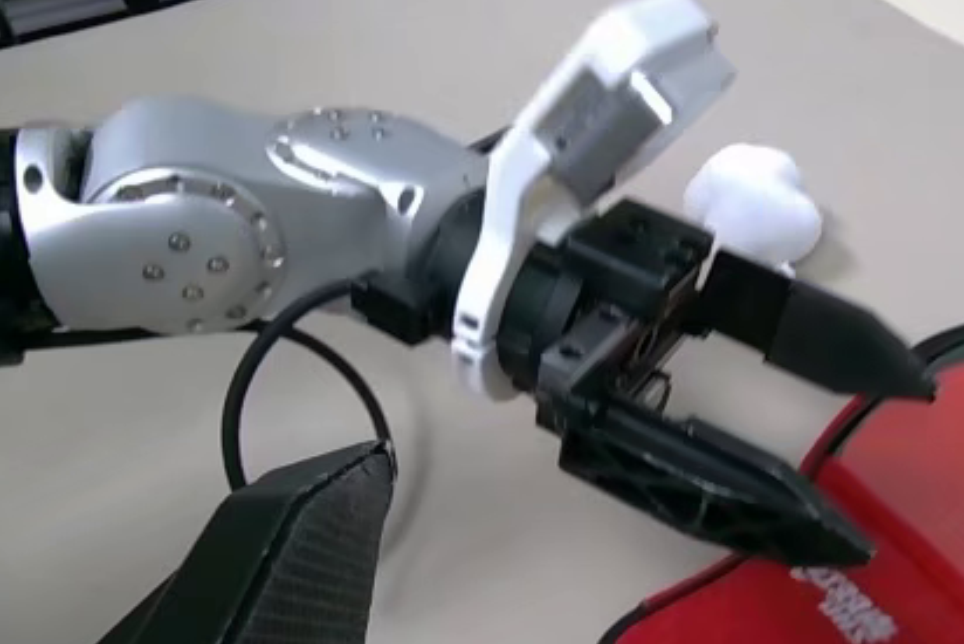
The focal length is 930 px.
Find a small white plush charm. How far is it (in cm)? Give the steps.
Pixel: (745, 193)
Endpoints: (709, 159), (810, 251)
Apparent size = sqrt((810 - 709)**2 + (251 - 159)**2) = 137 px
Actual size ~ 6.1 cm
Depth = focal length * actual size / apparent size = 930 * 6.1 / 137 = 41.4 cm
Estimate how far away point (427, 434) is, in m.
0.36
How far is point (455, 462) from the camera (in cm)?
34.9
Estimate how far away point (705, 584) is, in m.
0.30
